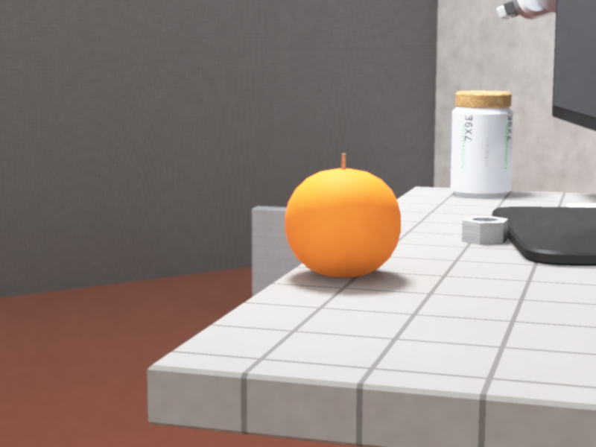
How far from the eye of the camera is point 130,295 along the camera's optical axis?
4.066 metres

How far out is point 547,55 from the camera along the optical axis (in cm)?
441.2

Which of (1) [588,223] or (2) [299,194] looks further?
(1) [588,223]

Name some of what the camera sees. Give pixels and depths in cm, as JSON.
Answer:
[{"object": "jar", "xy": [482, 144], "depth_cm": 107.7}]

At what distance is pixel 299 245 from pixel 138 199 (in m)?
3.626

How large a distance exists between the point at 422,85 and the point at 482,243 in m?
4.191

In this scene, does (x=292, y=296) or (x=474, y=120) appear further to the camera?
(x=474, y=120)

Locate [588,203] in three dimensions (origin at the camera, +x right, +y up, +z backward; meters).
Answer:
(0.279, 0.019, -1.057)

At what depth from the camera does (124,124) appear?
13.765 ft

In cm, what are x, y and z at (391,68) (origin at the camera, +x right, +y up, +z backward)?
(41.3, 68.4, -485.1)

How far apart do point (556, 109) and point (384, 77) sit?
3.791m

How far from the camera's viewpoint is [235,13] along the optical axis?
439.2 cm

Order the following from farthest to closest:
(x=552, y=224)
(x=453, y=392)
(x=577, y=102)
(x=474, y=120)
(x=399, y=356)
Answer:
(x=474, y=120) > (x=577, y=102) > (x=552, y=224) > (x=399, y=356) > (x=453, y=392)

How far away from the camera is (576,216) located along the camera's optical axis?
91.2 cm

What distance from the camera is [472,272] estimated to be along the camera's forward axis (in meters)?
0.736

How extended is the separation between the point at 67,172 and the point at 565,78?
128.04 inches

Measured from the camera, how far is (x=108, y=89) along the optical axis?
13.583 feet

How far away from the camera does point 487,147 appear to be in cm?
107.7
